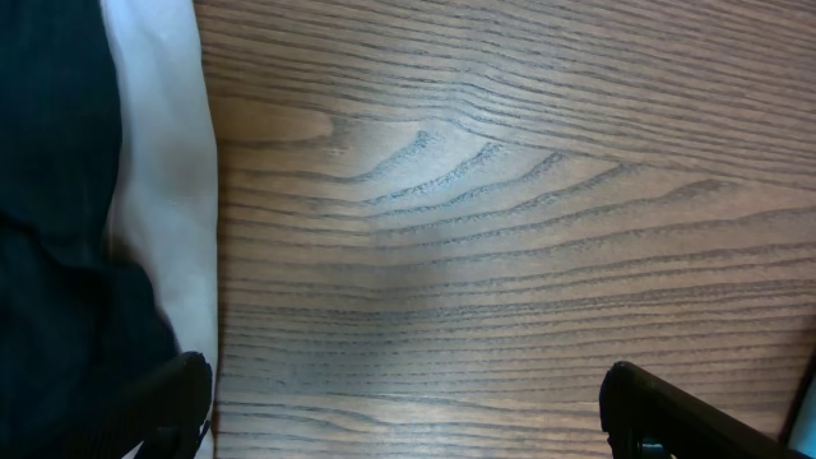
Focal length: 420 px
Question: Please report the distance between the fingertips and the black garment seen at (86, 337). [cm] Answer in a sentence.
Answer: It's 11.1 centimeters.

